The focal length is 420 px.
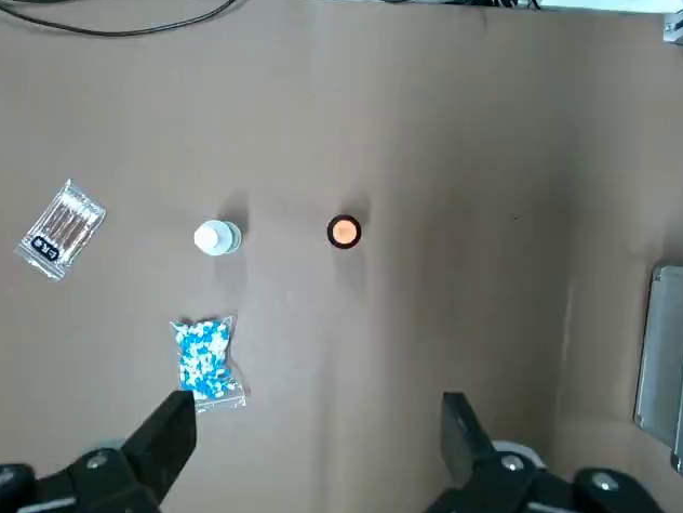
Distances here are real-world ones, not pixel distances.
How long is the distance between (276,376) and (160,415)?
1.687 ft

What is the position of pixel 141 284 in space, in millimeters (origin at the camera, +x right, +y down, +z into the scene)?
(-290, 40, 605)

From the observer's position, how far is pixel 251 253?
0.607m

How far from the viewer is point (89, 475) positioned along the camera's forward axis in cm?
9.1

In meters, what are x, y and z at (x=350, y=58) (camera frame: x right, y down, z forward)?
(0.013, -0.280, 0.597)

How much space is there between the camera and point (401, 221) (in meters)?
0.610

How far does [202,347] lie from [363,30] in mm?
506

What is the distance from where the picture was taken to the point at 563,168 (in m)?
0.612

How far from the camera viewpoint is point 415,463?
0.627m

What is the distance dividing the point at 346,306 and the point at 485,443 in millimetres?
509

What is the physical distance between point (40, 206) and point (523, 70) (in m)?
0.720

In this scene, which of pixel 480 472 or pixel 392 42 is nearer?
pixel 480 472

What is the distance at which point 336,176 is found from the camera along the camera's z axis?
1.983 feet

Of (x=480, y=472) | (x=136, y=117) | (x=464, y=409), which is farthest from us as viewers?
(x=136, y=117)

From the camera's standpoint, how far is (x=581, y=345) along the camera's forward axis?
62.6cm

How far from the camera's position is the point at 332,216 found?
0.607 metres

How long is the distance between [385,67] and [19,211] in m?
0.561

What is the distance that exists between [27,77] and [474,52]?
2.075 feet

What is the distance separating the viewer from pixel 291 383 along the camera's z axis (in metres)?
0.617

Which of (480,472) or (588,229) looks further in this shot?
(588,229)

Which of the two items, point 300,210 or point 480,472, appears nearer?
point 480,472

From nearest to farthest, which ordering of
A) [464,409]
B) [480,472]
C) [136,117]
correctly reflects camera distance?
[480,472]
[464,409]
[136,117]

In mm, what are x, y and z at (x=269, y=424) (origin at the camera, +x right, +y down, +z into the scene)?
(-107, 250, 619)
